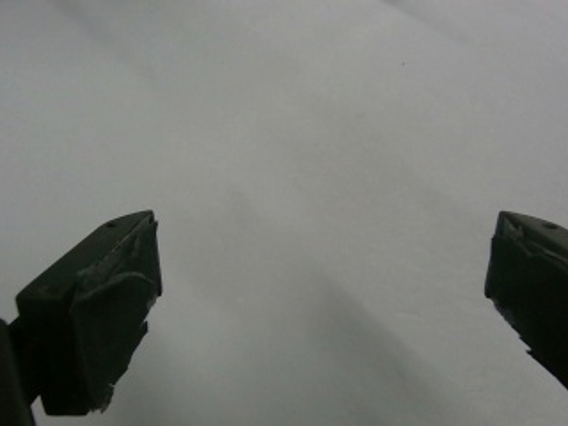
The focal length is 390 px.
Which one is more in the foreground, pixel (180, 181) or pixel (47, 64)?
pixel (180, 181)

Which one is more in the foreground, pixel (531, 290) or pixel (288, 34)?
pixel (531, 290)

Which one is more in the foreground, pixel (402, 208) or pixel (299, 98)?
pixel (402, 208)

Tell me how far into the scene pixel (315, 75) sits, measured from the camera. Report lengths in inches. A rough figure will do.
about 8in

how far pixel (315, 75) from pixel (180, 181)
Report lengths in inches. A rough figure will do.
about 4in

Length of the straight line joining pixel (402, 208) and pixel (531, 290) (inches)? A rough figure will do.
about 4in

